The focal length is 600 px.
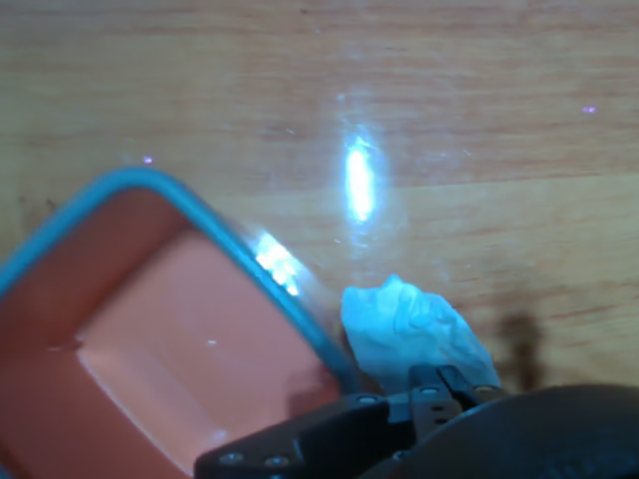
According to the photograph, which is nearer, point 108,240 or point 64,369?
point 108,240

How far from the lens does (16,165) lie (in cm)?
42.2

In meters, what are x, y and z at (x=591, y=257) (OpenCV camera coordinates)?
(0.182, 0.012, 0.401)

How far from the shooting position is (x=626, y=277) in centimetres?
39.9

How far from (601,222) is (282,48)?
0.245 m

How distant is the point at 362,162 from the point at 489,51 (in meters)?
0.114

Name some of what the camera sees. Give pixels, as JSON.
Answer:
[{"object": "wad", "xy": [414, 331]}]

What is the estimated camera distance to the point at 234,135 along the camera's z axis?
1.359 ft

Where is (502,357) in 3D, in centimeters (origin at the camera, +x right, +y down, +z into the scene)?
(12.3, 7.9, 40.2)

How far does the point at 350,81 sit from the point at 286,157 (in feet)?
0.222

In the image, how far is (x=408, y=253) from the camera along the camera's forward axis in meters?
0.407

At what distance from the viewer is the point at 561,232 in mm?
402

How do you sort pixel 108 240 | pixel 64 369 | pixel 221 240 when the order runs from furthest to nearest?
pixel 64 369 → pixel 108 240 → pixel 221 240

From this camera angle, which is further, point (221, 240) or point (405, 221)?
point (405, 221)

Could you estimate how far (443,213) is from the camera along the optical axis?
40.6 cm

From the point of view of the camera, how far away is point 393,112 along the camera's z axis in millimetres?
409

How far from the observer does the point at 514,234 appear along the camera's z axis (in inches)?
15.88

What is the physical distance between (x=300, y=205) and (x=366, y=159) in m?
0.055
